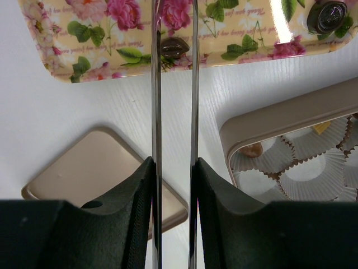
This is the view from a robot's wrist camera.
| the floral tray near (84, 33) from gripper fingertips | 6.5 inches |
